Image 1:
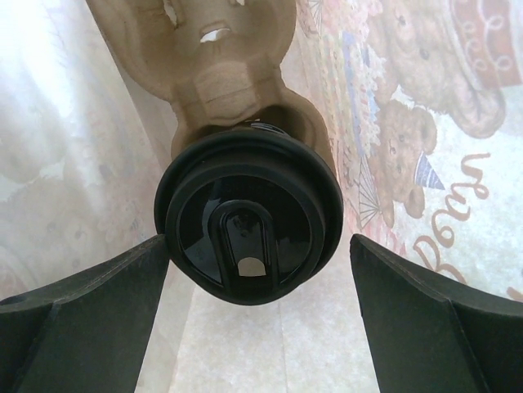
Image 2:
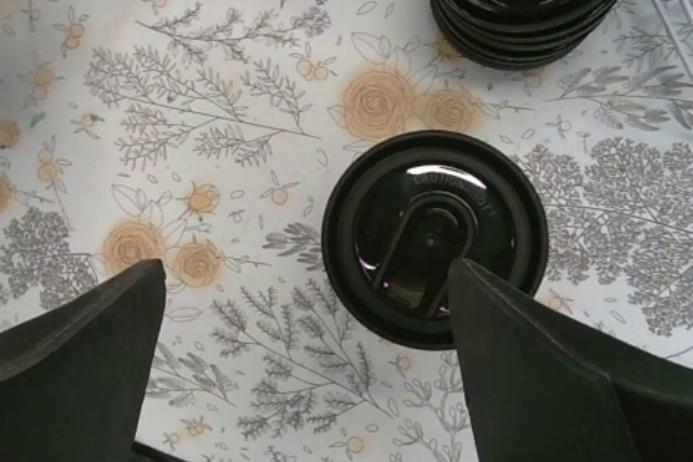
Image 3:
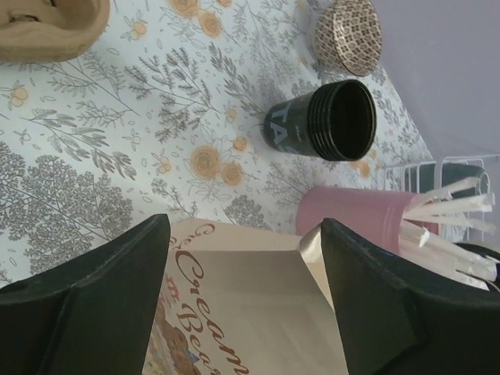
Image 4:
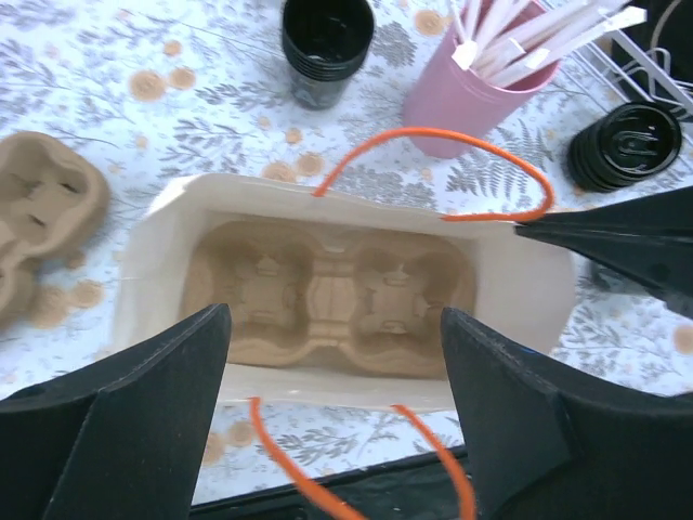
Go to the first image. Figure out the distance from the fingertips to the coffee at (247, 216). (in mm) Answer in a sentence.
Distance from the claw tips to the coffee at (247, 216) is estimated at 20 millimetres.
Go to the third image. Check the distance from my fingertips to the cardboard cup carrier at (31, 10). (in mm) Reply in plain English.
Straight-line range from the fingertips to the cardboard cup carrier at (31, 10): 254 millimetres.
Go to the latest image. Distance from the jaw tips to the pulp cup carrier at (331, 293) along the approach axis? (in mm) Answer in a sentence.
Moving straight along its axis, the tool tip reaches the level of the pulp cup carrier at (331, 293) after 108 millimetres.
